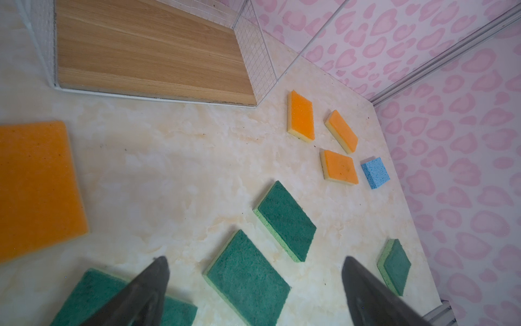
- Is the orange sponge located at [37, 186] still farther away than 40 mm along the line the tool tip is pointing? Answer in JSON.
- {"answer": true}
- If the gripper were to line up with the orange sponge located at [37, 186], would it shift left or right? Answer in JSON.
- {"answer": "left"}
